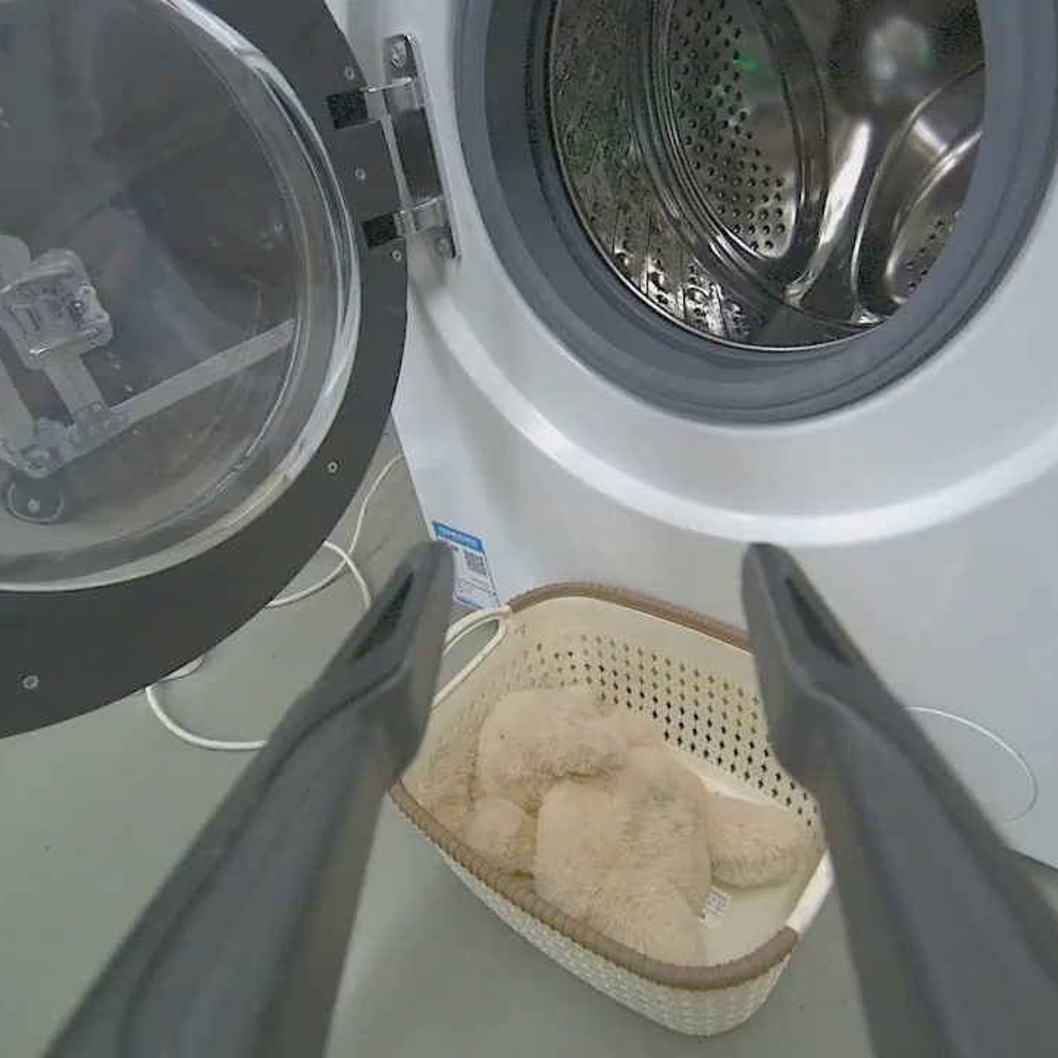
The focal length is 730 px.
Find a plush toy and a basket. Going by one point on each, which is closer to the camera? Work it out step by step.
Plush toy: pixel (597, 817), depth ≈ 47.7 cm
Basket: pixel (661, 663), depth ≈ 58.9 cm
Compare the depths: 47.7 < 58.9
Closer to the camera: plush toy
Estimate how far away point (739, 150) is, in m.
0.700
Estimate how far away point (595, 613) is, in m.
0.599
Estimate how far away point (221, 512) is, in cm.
48.1
